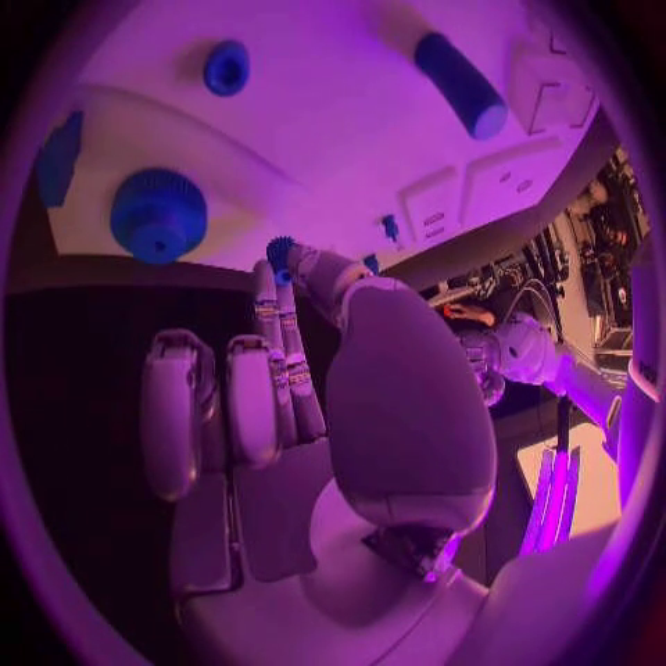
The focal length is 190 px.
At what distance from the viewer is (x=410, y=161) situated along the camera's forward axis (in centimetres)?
10.4

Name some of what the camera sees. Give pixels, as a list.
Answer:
- larger blue gear (157, 215)

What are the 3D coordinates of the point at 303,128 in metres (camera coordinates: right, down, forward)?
(-0.012, -0.081, 0.071)

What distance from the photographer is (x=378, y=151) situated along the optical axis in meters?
0.094

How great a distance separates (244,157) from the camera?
0.248ft

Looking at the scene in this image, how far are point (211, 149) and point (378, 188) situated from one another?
4.62 inches

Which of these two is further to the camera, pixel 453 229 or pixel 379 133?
pixel 453 229

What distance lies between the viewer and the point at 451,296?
1.369 metres

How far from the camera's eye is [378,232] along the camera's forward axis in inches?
7.69

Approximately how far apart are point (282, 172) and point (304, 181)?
0.016 meters

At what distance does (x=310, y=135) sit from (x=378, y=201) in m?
0.088

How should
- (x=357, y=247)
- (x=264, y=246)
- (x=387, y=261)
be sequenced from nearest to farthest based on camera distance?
(x=264, y=246)
(x=357, y=247)
(x=387, y=261)

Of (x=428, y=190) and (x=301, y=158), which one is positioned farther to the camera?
(x=428, y=190)

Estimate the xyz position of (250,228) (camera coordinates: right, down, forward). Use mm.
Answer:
(-61, -66, 132)

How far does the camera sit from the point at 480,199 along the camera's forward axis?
145mm

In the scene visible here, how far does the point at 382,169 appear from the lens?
0.110m

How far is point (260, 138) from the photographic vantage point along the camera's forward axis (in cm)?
6.8

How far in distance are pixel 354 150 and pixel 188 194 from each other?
9.7 centimetres
